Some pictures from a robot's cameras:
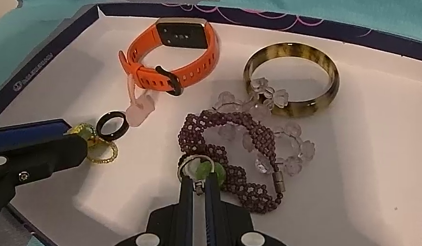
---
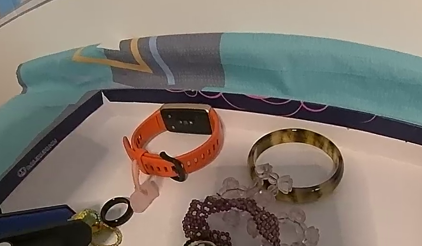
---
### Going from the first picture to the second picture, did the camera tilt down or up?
up

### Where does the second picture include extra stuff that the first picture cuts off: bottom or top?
top

